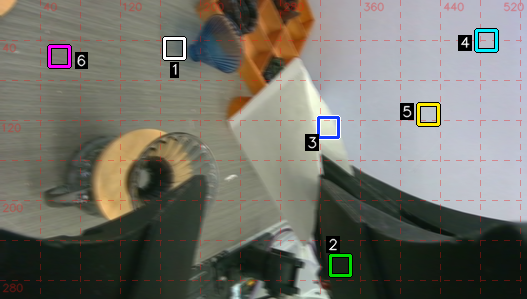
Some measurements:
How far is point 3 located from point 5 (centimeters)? About 62.4 centimeters.
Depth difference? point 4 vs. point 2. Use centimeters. About 47.5 centimeters.
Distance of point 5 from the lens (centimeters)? About 65.1 centimeters.
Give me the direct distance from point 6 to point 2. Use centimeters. About 39.4 centimeters.
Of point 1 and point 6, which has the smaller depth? Point 6.
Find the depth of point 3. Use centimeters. About 15.2 centimeters.
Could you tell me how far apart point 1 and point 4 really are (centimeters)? About 65.2 centimeters.
